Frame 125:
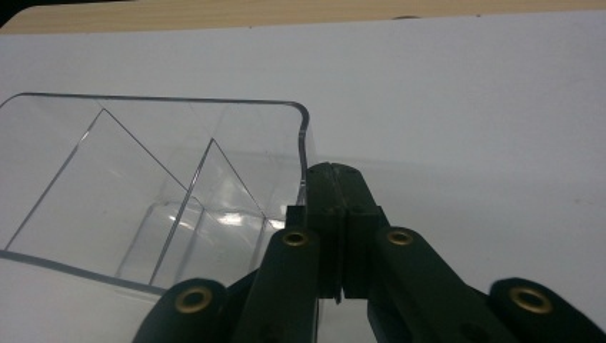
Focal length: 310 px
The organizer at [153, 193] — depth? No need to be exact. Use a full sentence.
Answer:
The estimated depth of the organizer at [153, 193] from the camera is 21 cm.
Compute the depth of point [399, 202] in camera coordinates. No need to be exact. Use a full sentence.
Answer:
From the viewpoint of this photo, point [399, 202] is 18 cm away.
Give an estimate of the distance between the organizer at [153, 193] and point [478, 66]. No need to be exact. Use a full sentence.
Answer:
Going straight from the organizer at [153, 193] to point [478, 66] covers 25 cm.
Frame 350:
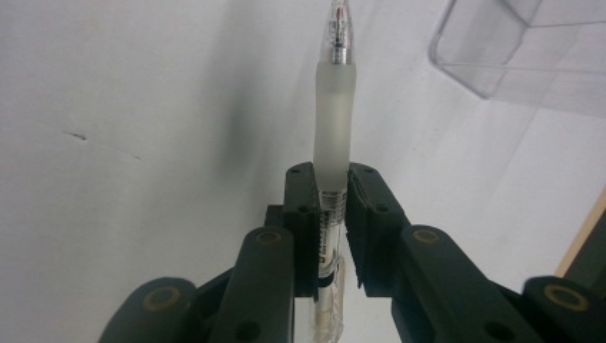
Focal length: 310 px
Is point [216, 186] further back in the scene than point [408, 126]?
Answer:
Nope
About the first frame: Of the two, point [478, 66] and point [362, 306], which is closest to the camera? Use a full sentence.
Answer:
Between point [362, 306] and point [478, 66], the nearer to the camera turns out to be point [362, 306].
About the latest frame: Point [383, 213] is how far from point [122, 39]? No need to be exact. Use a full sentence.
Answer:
The straight-line distance between point [122, 39] and point [383, 213] is 10 cm.
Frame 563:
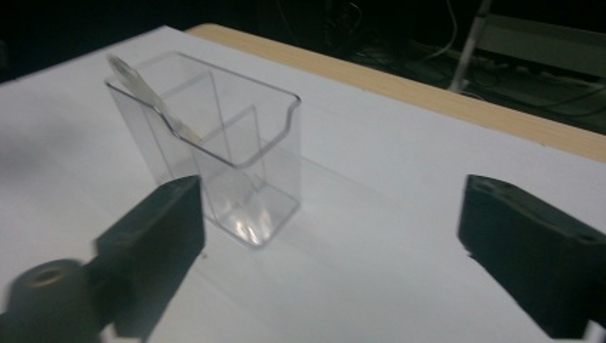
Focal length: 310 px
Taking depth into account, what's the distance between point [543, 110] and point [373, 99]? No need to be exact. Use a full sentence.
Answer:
Point [373, 99] lies at a distance from point [543, 110] of about 143 cm.
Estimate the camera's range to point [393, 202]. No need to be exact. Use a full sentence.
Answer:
In this image, the depth of point [393, 202] is roughly 26 cm.
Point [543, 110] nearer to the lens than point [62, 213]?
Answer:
Nope
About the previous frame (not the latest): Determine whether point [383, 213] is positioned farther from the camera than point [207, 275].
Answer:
Nope
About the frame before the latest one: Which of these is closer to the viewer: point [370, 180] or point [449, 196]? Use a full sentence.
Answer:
Depth-wise, of point [370, 180] and point [449, 196], the nearer is point [370, 180].
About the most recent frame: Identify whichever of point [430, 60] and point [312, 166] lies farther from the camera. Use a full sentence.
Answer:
Looking at point [430, 60] and point [312, 166], the one further back is point [430, 60].
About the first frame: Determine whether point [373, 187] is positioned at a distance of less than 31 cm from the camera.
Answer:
Yep
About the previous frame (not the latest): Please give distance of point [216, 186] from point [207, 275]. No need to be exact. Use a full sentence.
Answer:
The Euclidean distance from point [216, 186] to point [207, 275] measures 4 cm.
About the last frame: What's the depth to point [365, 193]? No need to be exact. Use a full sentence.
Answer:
The camera sees point [365, 193] at a depth of 27 cm.
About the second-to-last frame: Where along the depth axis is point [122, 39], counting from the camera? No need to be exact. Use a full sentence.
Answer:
The distance between the lens and point [122, 39] is 10 cm.
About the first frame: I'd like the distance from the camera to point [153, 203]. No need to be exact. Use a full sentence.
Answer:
The distance from the camera to point [153, 203] is 21 cm.
